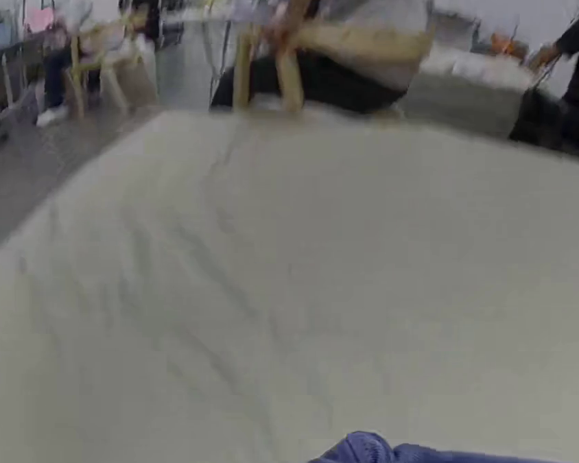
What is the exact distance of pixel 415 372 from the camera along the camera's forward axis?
35.1 centimetres

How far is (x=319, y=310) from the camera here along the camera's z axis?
42.6 cm

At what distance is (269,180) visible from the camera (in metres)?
0.681

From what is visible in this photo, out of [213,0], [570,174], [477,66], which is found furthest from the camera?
[477,66]

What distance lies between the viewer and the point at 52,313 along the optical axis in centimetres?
43.1

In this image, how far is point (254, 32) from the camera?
1057 millimetres

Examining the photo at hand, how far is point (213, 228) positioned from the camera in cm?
56.3

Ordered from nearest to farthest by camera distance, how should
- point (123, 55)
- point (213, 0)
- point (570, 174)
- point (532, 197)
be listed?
point (532, 197) → point (570, 174) → point (213, 0) → point (123, 55)

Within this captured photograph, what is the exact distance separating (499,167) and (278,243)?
1.829 ft

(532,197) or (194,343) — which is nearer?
(194,343)

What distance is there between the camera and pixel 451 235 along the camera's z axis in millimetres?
547

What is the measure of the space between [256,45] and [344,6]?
26.9cm

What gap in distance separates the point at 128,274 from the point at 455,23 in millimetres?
6188

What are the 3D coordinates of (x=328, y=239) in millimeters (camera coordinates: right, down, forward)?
(53, 10, 538)

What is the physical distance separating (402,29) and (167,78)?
328.6 centimetres

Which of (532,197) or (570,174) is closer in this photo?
(532,197)

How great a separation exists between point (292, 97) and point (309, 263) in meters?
0.719

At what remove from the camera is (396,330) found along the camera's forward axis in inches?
15.67

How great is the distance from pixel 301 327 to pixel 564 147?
1505 mm

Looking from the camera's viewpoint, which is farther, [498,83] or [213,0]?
[498,83]

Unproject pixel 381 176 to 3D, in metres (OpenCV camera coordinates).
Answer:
(0.164, -0.104, 0.704)

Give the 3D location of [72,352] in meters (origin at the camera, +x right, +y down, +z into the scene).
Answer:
(-0.246, 0.117, 0.383)

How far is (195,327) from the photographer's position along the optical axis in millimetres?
410
